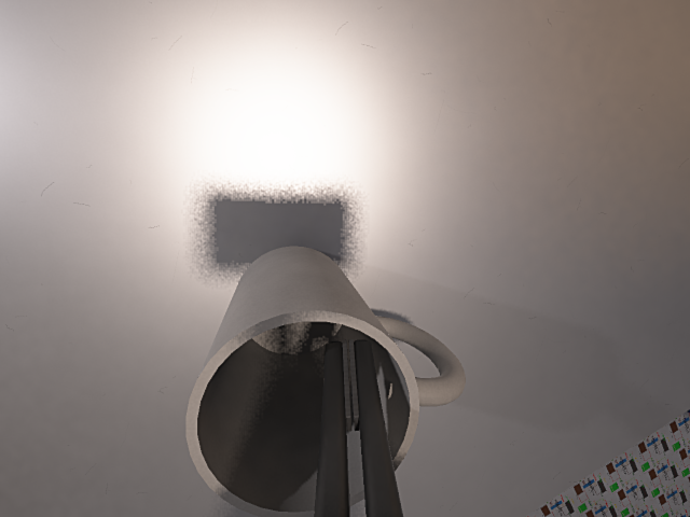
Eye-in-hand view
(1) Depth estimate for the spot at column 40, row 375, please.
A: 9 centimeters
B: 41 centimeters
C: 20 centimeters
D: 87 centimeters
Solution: C: 20 centimeters
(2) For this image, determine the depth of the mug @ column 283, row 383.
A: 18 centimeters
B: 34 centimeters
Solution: A: 18 centimeters
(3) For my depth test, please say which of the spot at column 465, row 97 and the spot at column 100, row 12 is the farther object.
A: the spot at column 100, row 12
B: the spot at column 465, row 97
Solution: B: the spot at column 465, row 97
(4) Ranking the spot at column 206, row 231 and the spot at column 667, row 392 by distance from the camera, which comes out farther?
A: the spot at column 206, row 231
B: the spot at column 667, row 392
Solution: B: the spot at column 667, row 392
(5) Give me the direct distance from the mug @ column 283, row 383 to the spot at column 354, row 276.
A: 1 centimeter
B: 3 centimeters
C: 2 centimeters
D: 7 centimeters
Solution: D: 7 centimeters
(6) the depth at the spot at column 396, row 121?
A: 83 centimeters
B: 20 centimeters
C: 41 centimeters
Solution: B: 20 centimeters
